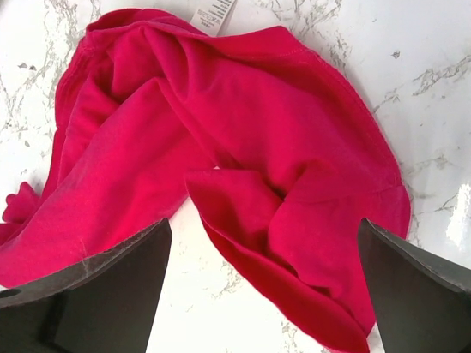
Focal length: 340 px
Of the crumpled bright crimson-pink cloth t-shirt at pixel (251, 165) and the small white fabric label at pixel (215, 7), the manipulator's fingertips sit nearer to the crumpled bright crimson-pink cloth t-shirt.
